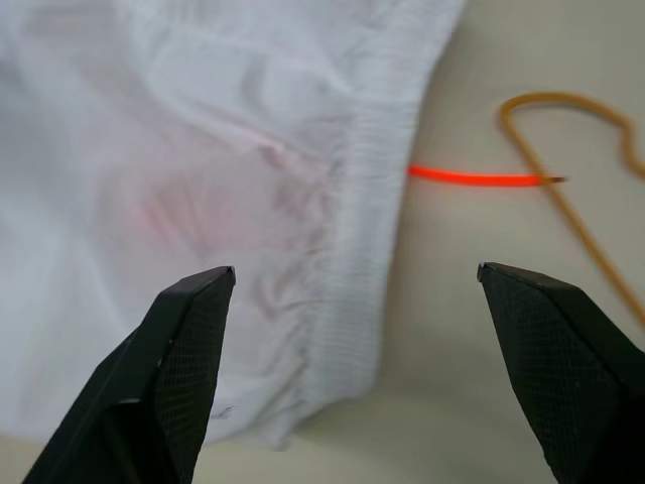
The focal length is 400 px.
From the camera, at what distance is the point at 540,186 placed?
172mm

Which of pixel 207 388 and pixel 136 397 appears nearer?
pixel 136 397

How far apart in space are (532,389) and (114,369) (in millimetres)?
76

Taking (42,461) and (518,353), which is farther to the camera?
(518,353)

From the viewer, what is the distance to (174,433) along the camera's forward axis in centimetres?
6.4

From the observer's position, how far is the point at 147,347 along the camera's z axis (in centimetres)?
6.4

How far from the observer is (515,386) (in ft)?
0.276

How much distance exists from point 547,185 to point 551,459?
133 mm

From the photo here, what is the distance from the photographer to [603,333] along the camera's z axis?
65 mm

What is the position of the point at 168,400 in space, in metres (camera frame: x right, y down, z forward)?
(-0.023, 0.025, 0.062)

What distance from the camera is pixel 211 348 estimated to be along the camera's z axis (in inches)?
3.26

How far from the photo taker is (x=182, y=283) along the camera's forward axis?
84 mm

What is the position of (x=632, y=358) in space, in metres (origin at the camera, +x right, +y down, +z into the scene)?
(0.048, 0.018, 0.060)

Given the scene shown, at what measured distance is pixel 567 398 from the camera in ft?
0.219

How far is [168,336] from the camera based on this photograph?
0.065 m

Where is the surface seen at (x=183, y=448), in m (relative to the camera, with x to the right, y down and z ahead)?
(-0.023, 0.035, 0.067)

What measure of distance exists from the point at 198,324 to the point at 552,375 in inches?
2.59

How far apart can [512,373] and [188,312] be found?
69 mm

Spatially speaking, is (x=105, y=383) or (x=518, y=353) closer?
(x=105, y=383)
